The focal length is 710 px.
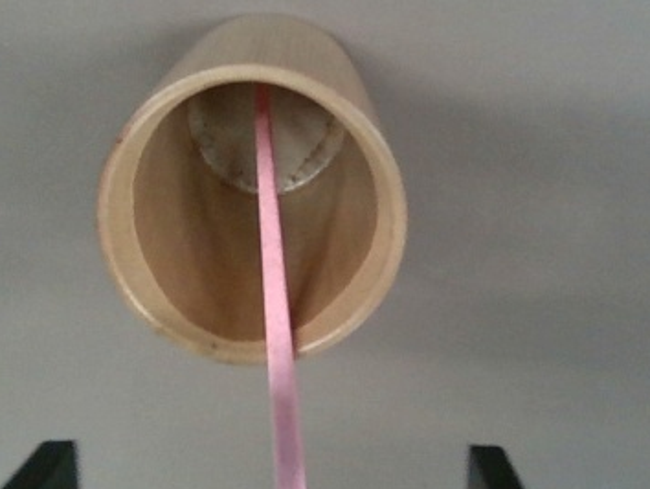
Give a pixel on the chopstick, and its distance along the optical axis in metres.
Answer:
(285, 386), 0.187 metres

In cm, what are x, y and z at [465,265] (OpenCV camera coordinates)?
(6.4, 0.9, 32.5)

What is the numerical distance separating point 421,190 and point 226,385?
5.26 inches

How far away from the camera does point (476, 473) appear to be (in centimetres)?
14.1

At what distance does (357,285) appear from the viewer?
19.8cm

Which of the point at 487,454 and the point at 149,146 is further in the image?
the point at 149,146

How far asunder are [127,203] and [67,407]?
0.20 meters

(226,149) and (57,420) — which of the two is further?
(57,420)

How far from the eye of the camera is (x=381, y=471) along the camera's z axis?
1.227 feet

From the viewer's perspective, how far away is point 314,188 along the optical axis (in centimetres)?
28.4

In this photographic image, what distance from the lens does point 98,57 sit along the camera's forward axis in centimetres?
28.0

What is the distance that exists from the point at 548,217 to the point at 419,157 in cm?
6.6

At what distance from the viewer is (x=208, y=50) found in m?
0.21

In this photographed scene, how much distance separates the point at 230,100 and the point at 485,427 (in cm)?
20.9

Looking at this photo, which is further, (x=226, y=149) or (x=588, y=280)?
(x=588, y=280)

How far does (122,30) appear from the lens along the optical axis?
0.904ft

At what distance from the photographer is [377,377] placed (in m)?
0.35

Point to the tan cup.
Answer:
(252,188)

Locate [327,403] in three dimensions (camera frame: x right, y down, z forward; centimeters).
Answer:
(0.1, 7.8, 35.4)
